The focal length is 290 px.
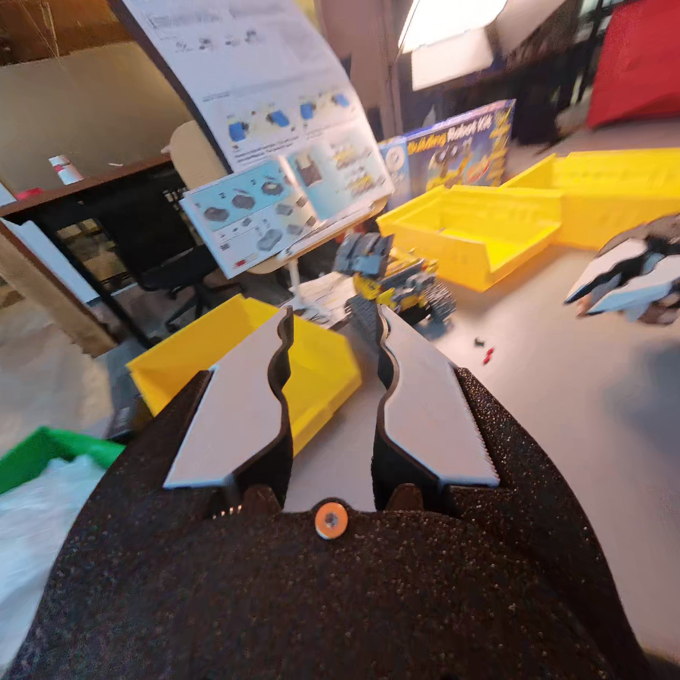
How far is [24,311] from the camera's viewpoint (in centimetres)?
359.4

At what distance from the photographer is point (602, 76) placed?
2.629 ft

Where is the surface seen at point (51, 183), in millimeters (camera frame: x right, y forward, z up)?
(-2639, 2614, 1429)

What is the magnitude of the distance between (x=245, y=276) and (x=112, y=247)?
40.96 inches

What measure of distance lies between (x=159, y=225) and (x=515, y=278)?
2.216 meters

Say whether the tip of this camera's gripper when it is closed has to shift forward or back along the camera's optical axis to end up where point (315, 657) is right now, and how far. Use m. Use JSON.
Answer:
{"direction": "back", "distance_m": 0.115}

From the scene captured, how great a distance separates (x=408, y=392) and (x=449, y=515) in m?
0.033

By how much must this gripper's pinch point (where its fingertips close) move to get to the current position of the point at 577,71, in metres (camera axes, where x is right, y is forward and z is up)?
(0.738, 0.733, 0.819)

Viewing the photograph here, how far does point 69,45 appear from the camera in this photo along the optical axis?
121.93 inches

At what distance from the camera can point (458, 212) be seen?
2.289 feet

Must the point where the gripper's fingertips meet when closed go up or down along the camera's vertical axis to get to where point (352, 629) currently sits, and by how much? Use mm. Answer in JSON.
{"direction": "down", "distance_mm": 55}

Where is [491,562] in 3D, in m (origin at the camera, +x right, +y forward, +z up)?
(0.025, 0.047, -0.037)

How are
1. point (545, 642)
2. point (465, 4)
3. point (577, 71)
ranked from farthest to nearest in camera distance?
point (577, 71) → point (465, 4) → point (545, 642)

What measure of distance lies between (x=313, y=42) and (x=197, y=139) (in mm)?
300

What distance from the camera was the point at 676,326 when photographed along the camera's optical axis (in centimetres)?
37.4

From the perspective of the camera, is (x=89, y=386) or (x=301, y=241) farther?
(x=89, y=386)

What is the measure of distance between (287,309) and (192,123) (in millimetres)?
455

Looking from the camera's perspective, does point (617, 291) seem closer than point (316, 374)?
Yes

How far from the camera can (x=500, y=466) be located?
0.216 ft

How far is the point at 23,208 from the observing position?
1099 mm

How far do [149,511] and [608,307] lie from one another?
384mm

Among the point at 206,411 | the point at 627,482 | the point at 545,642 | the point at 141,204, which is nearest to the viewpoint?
the point at 545,642

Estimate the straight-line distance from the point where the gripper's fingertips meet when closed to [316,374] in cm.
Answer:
32.9

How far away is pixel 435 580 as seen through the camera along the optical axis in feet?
0.147

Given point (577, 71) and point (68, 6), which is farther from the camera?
point (68, 6)

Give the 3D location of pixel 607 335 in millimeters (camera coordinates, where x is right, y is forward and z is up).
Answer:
(367, 391, 6)

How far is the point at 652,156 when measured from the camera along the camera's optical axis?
54.9cm
